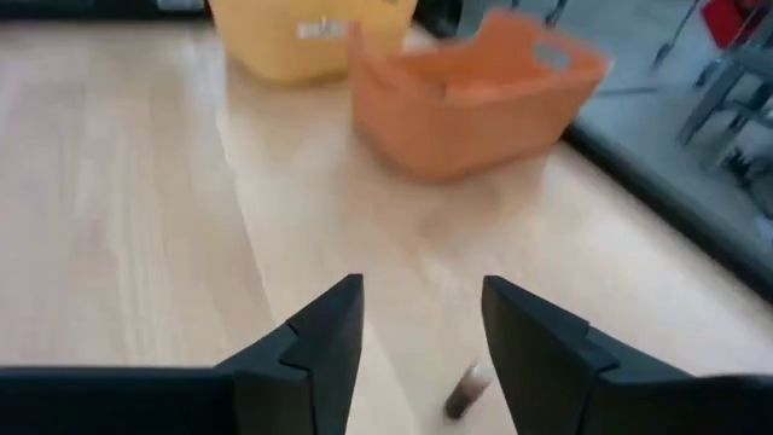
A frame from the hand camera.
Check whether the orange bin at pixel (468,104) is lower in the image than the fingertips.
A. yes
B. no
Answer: B
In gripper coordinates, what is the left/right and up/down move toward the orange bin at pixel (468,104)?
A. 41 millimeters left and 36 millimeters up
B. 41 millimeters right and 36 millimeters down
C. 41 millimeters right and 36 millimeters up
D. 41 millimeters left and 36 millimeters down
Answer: C
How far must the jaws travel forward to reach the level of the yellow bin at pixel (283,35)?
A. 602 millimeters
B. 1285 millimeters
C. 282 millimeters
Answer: C
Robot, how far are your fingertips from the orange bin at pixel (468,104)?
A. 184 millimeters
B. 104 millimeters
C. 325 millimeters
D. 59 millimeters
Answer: A
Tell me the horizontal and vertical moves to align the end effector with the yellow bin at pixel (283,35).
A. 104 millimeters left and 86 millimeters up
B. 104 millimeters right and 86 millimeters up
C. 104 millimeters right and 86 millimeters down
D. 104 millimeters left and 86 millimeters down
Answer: A
